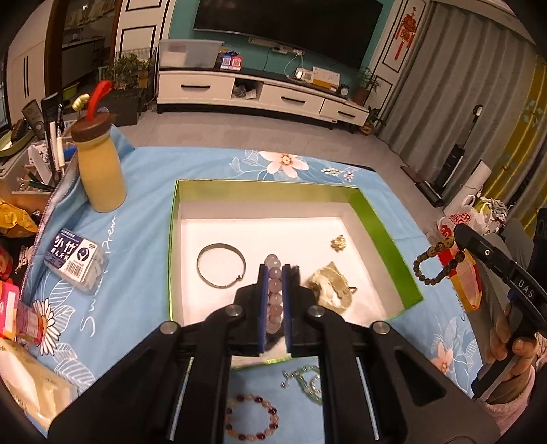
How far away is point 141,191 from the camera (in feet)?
0.957

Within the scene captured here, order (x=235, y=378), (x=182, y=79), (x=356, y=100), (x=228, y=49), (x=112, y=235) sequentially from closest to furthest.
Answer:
(x=235, y=378), (x=112, y=235), (x=182, y=79), (x=228, y=49), (x=356, y=100)

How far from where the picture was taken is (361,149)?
1.922 meters

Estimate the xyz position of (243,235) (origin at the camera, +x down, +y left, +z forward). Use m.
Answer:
(0.026, 0.041, 0.291)

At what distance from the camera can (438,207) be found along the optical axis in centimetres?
162.6

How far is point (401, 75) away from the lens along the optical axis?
1.805 m

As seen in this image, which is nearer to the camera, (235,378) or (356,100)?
(235,378)

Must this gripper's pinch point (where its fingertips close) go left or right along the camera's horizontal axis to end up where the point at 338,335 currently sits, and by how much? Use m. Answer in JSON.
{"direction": "right", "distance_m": 0.023}

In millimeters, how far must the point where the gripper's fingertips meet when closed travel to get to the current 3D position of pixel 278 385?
149

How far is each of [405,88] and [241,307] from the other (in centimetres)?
293.3

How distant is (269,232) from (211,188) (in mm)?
108

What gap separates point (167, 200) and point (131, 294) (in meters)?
0.155

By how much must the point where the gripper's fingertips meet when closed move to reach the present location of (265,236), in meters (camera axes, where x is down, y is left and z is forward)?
(-0.007, 0.011, 0.171)

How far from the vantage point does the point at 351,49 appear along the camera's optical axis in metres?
1.508

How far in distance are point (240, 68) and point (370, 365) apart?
184.2 centimetres

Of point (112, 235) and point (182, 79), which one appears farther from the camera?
point (182, 79)

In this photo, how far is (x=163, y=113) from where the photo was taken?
55.25 inches

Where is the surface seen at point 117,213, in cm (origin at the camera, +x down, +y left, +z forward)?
(-0.4, 23.3, 25.1)

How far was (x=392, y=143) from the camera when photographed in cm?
226.4

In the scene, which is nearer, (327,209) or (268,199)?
(268,199)

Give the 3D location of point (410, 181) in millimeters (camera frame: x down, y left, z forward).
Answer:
(-353, -1389, 1786)

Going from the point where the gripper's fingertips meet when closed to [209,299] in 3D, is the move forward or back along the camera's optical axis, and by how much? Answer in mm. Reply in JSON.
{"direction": "forward", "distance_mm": 88}

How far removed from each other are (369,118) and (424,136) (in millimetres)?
722

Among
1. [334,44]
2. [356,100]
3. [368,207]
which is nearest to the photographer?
[368,207]

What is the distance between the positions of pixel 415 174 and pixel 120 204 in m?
2.497

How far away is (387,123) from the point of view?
7.481 ft

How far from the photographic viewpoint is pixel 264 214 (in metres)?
0.315
